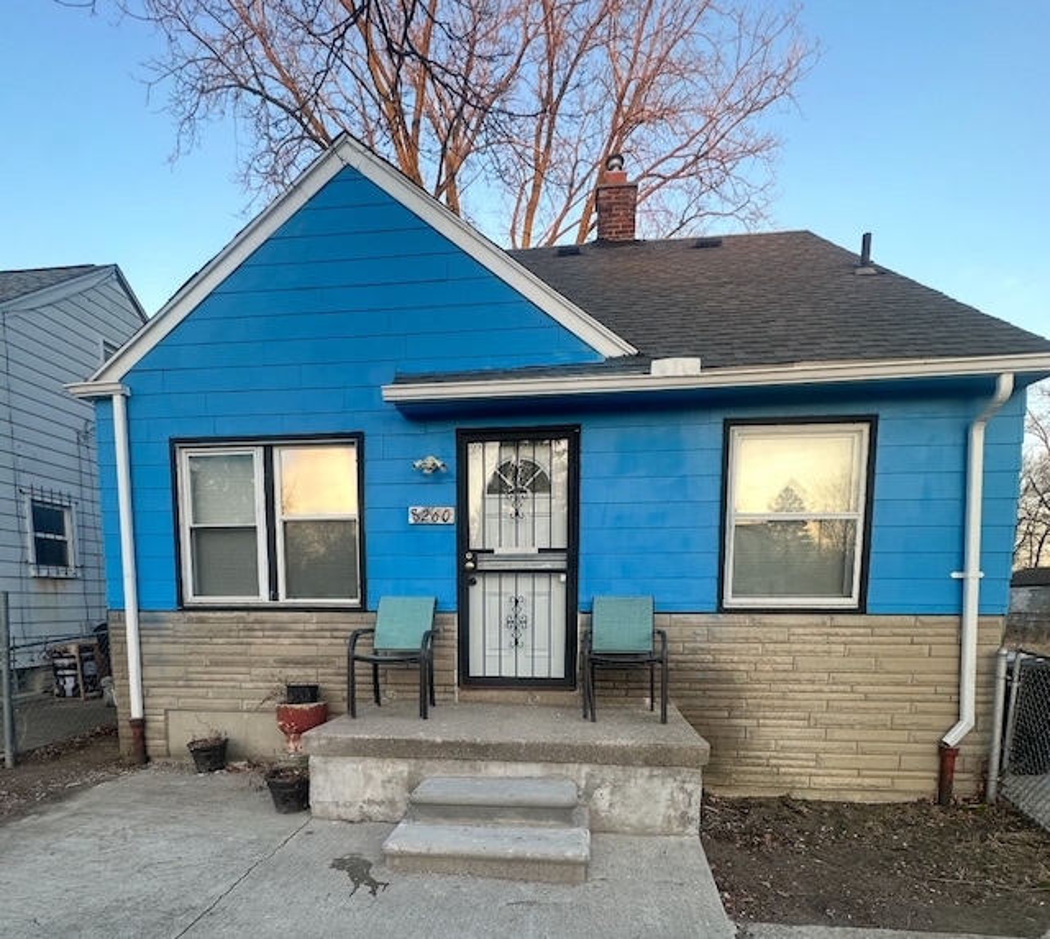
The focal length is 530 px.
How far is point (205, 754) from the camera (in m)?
3.918
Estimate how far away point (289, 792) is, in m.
3.252
